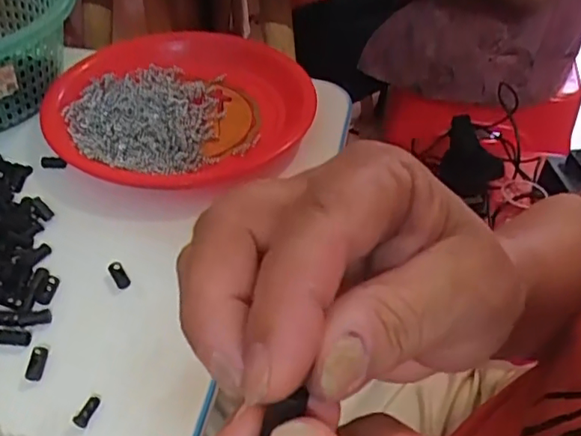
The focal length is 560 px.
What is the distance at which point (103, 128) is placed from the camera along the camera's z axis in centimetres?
48.0

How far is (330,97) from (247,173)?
18.6cm

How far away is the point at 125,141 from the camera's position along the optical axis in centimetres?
46.1

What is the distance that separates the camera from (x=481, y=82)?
3.260ft

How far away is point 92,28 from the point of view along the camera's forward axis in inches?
30.44

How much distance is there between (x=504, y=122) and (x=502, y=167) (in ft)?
0.542

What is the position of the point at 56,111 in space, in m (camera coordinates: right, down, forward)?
(-0.195, -0.088, 0.471)

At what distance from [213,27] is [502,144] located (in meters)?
0.924

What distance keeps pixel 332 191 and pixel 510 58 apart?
95.1 centimetres

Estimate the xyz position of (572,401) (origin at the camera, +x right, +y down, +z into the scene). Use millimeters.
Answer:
(128, 84, 257)

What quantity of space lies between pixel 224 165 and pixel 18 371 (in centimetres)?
21.3

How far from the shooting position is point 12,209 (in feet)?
1.345

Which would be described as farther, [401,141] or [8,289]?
[401,141]

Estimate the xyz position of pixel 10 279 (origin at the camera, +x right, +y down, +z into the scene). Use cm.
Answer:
(-18.2, 4.0, 36.5)

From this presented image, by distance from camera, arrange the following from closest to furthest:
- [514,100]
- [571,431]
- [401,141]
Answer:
1. [571,431]
2. [514,100]
3. [401,141]

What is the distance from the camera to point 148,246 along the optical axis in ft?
1.302

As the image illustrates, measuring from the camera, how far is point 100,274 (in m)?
0.377

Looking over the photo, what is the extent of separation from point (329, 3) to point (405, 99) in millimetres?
364

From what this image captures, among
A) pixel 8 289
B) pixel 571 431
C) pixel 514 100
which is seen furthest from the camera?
pixel 514 100

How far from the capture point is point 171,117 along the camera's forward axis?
0.496 metres

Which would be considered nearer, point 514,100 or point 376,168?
point 376,168

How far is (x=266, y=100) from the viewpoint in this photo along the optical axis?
534mm

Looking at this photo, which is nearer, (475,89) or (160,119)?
(160,119)
